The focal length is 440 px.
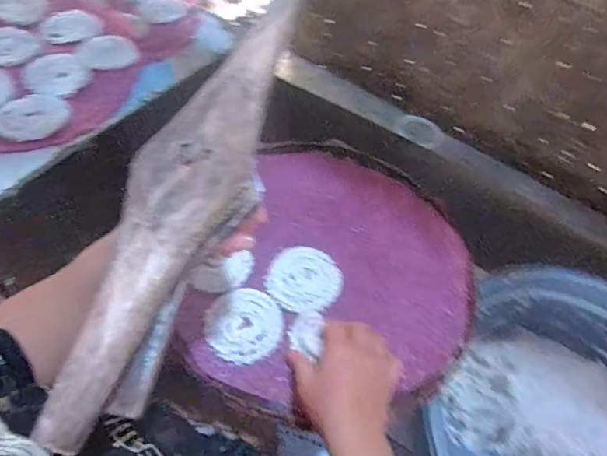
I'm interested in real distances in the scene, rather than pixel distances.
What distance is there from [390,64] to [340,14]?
0.471 feet

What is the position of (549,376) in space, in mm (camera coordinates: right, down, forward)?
(345, 208, 613)

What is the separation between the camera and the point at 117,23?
0.702 metres

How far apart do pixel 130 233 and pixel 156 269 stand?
2.6cm

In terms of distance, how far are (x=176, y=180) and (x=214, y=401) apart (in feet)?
0.835

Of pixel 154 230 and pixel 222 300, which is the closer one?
pixel 154 230

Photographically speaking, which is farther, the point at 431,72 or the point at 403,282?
the point at 431,72

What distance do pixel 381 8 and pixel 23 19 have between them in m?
0.599

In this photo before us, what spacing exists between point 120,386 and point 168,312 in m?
0.044

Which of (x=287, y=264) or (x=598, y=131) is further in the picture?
(x=598, y=131)

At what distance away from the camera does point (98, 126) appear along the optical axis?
583 mm

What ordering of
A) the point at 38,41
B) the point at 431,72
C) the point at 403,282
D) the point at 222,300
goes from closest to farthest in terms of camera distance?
1. the point at 222,300
2. the point at 403,282
3. the point at 38,41
4. the point at 431,72

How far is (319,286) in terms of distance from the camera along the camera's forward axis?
1.650 ft

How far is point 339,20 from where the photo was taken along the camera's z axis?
0.877m

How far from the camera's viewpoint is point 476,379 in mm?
666

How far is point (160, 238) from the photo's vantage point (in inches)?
9.29

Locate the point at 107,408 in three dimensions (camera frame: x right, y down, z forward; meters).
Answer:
(-0.099, 0.091, 0.222)

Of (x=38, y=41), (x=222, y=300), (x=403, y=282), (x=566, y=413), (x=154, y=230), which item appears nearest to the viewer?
(x=154, y=230)

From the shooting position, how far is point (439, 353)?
47.1cm

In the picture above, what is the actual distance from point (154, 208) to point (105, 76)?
1.590 ft

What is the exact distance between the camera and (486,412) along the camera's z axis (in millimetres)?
616

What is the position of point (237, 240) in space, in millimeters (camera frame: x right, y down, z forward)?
(-43, 8, 286)

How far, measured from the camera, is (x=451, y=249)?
558 mm
